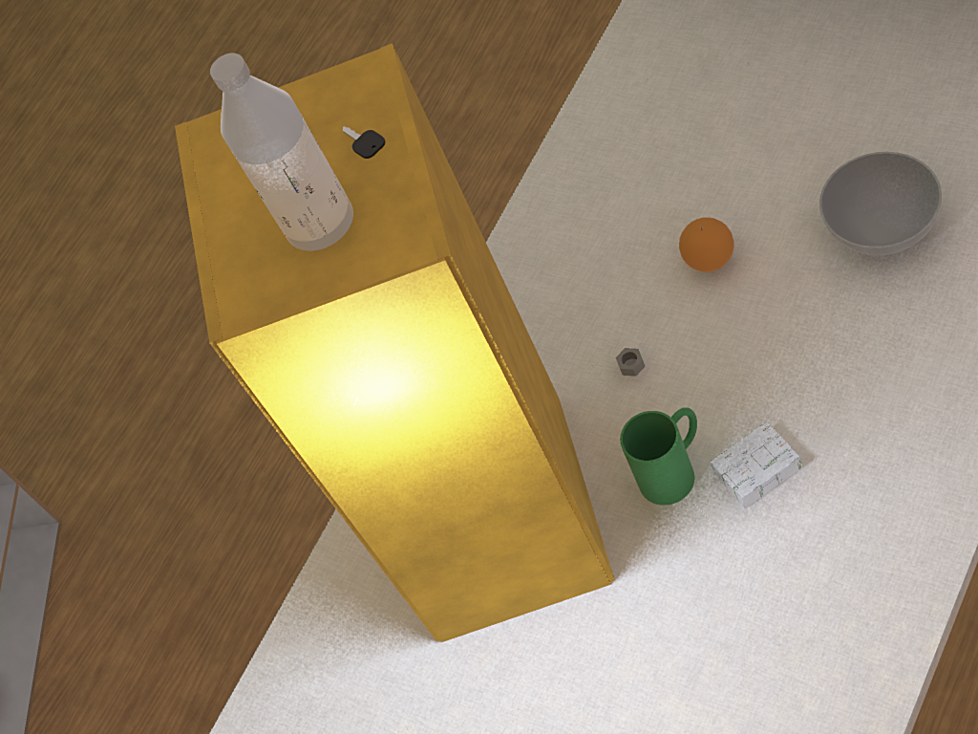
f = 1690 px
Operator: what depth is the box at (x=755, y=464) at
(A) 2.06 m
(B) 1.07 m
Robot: A
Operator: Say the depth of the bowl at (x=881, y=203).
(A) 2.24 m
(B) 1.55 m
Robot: A
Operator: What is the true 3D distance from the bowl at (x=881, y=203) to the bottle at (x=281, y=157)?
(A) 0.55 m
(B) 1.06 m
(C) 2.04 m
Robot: B
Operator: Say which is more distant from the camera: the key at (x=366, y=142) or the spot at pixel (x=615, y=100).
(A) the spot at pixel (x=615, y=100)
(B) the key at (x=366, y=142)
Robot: A
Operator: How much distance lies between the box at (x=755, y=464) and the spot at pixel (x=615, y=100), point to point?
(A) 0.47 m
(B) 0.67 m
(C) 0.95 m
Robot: B
